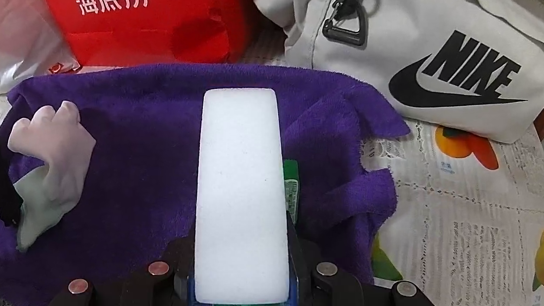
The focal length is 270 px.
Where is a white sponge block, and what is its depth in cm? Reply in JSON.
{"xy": [240, 255], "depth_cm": 8.0}
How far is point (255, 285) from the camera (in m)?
0.07
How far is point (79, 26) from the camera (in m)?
0.23
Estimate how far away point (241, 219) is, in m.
0.09
